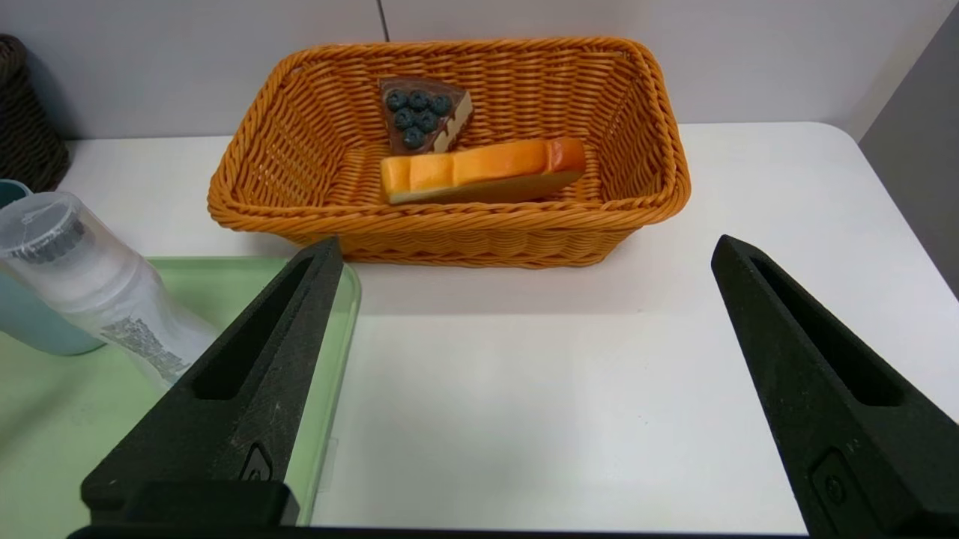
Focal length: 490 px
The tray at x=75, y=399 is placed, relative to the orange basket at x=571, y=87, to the left in this shot.
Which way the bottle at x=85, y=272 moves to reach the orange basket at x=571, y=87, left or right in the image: right.
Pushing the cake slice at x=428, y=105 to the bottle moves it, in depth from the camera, closer
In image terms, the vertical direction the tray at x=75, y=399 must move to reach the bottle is up.
